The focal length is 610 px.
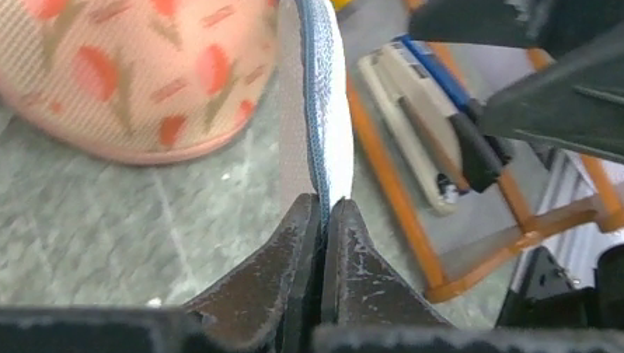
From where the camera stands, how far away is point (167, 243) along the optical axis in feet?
1.176

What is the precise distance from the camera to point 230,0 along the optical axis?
1.205 ft

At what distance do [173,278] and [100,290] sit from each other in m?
0.042

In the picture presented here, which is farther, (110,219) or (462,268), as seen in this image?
(462,268)

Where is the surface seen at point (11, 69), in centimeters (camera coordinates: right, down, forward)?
(-14.8, -5.3, 30.6)

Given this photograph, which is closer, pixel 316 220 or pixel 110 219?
pixel 316 220

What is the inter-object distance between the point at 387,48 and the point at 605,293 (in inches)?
10.42

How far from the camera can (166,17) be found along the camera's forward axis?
13.58 inches

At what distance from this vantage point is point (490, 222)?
0.578 m

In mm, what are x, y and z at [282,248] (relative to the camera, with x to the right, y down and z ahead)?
(-5, 12, 107)

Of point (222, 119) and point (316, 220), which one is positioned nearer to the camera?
point (316, 220)

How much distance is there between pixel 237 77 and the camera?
0.380 metres

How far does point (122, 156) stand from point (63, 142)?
31mm

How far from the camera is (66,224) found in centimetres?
32.5

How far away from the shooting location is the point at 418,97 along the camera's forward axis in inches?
19.46

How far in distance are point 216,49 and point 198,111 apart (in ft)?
0.128

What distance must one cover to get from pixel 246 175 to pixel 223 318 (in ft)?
1.108

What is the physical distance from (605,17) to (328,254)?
0.223 metres

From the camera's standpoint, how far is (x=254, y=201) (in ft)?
1.345

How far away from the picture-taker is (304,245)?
0.108m

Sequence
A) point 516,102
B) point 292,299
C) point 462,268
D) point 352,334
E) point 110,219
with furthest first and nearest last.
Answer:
1. point 462,268
2. point 110,219
3. point 516,102
4. point 292,299
5. point 352,334

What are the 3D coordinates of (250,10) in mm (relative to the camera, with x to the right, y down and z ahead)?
(-38, -104, 378)

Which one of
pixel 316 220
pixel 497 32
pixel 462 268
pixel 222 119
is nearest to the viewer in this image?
pixel 316 220
